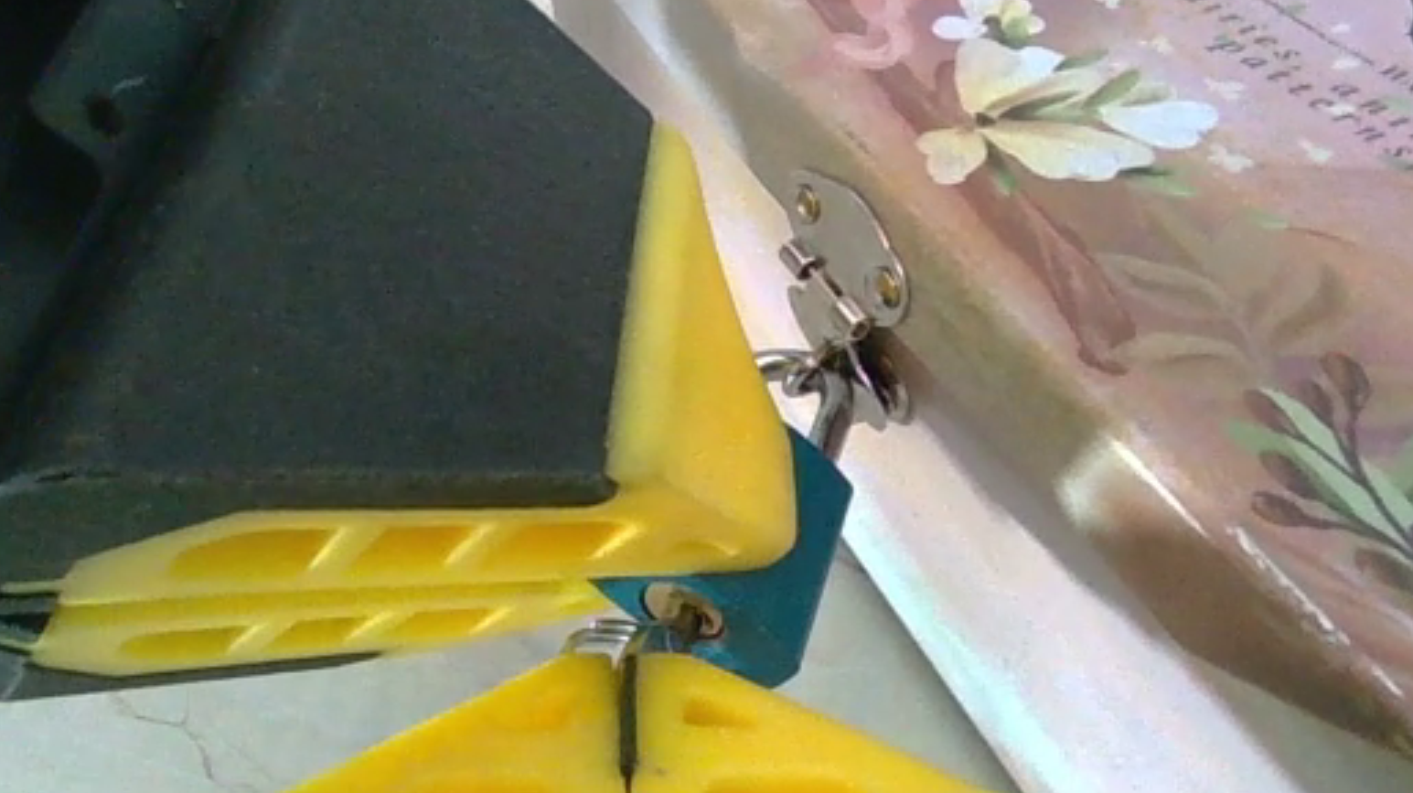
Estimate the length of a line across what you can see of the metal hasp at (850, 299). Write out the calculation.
Actual span ≈ 3.1 cm
Edges: (826, 176), (876, 427)
Span in the image = √((876 − 826)² + (427 − 176)²) = 256 px
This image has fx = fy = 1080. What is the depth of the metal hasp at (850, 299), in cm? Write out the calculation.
Depth = focal length × actual span / span in the image = 1080 × 3.1 / 256 = 13.1 cm
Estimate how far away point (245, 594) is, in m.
0.079
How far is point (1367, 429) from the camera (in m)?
0.092
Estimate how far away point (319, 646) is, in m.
0.095
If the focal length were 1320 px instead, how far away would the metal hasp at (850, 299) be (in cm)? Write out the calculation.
Depth = focal length × actual span / span in the image = 1320 × 3.1 / 256 = 16.0 cm
